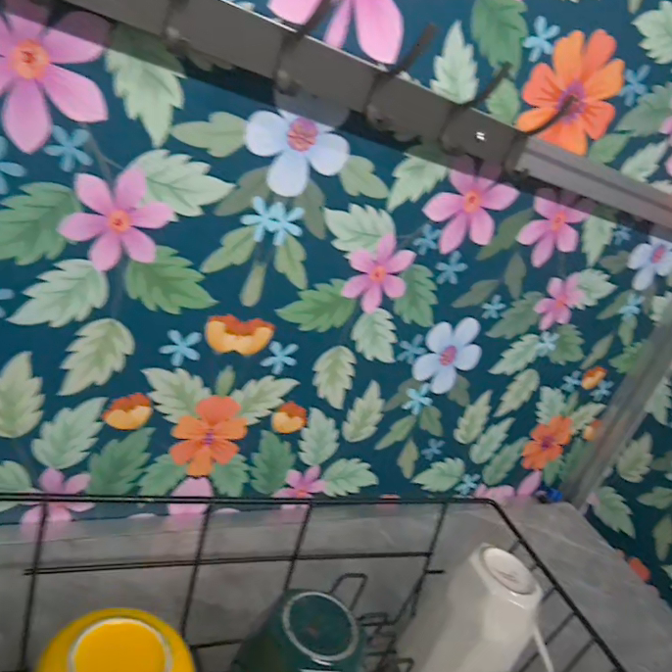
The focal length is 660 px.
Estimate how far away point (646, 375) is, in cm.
90.4
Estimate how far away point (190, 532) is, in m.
0.606
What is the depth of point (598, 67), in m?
0.608
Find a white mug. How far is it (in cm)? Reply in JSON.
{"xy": [478, 633], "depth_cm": 48.2}
